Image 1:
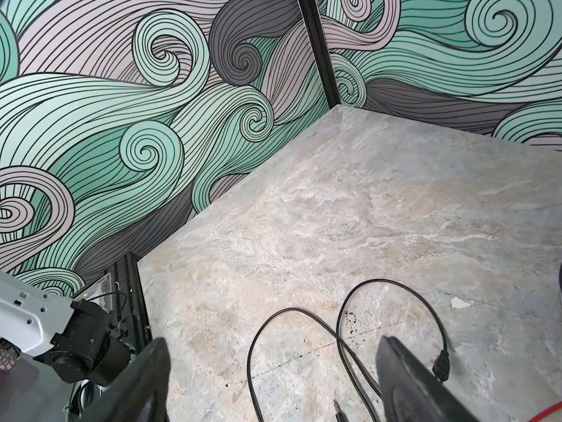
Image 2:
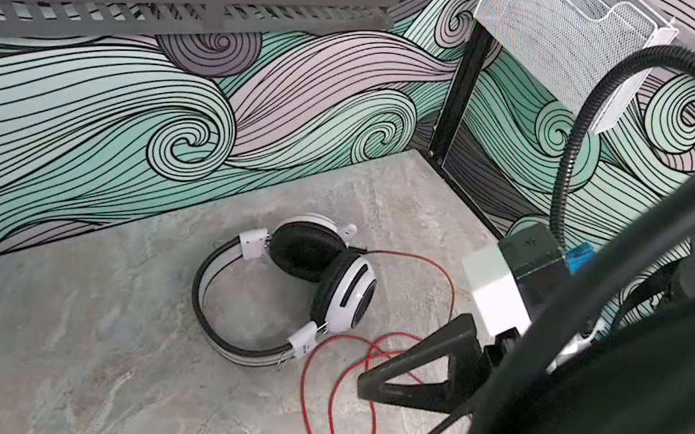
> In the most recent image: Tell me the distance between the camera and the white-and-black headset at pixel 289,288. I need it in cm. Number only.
69.9
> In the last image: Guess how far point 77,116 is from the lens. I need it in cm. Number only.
63.4
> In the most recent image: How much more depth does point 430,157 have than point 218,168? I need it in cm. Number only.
21.2
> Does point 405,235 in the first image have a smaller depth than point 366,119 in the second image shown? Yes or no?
Yes.
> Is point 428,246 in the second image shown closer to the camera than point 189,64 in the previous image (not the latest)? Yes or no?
No.
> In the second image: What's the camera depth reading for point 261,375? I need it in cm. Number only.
60.9
